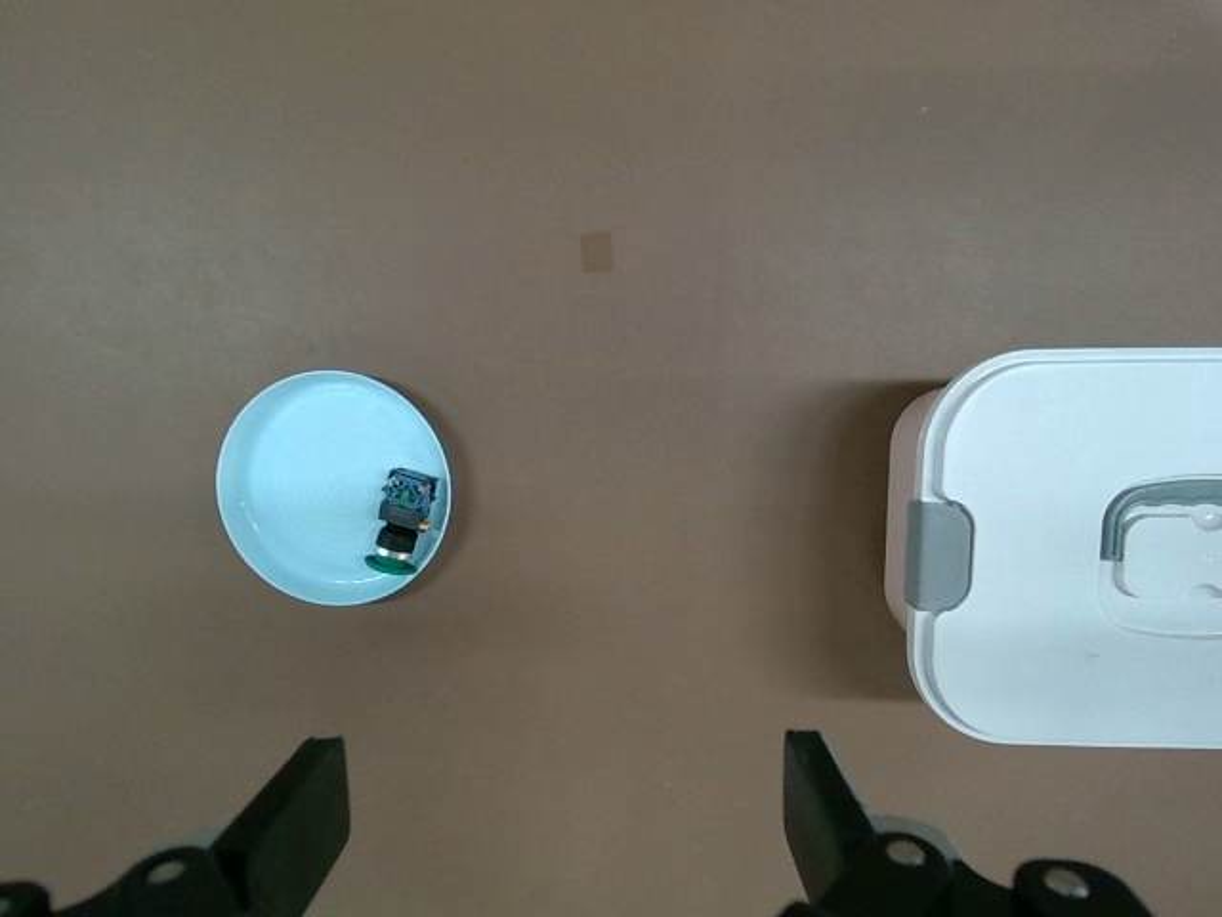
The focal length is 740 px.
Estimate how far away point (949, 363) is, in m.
0.564
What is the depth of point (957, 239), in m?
0.553
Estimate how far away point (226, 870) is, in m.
0.107
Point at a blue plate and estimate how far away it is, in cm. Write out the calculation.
Position in the image: (312, 447)
Opposite edges: (216, 488), (449, 488)
Span in pixels = 449 − 216 = 233 px
True span ≈ 18.3 cm
Distance from the camera = focal length × true span ÷ span in pixels = 740 × 18.3 ÷ 233 = 58.1 cm
